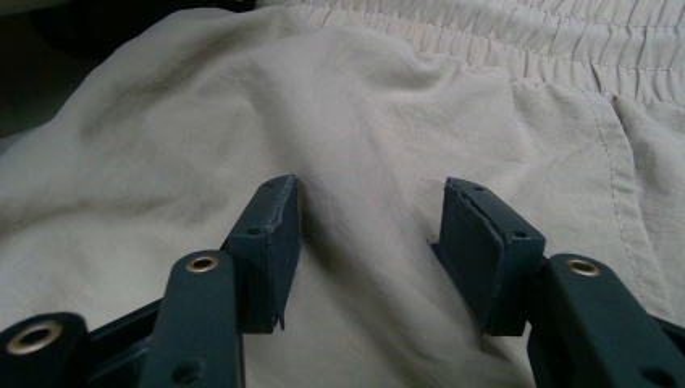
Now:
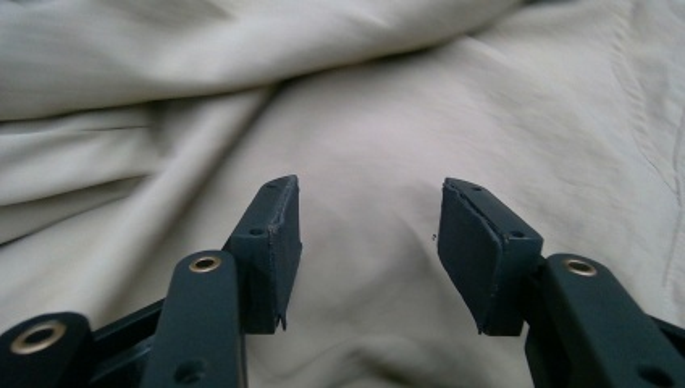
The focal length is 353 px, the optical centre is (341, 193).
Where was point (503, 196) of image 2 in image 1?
[366, 210]
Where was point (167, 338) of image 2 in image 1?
on the gripper
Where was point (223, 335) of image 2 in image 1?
on the gripper
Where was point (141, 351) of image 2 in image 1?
on the gripper
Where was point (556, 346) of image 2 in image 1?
on the gripper
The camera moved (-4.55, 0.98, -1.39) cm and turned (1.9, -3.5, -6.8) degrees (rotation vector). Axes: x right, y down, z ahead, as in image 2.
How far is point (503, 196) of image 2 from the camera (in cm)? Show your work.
Match in image 1: (366, 210)
Lens distortion: small
Without the rotation = (366, 210) rotated by (-1.9, 3.5, 6.8) degrees = (385, 226)
Parallax in x = 385 - 503 = -118 px
Pixels from centre = 385 - 341 = 44 px
Depth = (focal length · move right - pixels from centre · move ahead) / parallax = (353 · (-4.55) - 44 · (-1.39)) / (-118) = (-1606.15 - (-61.16)) / (-118) = -1544.99 / (-118) = 13.1 cm
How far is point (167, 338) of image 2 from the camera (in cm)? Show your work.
Match in image 1: it moves with the camera, so can't triangulate
Estimated depth ≈ 4.9 cm
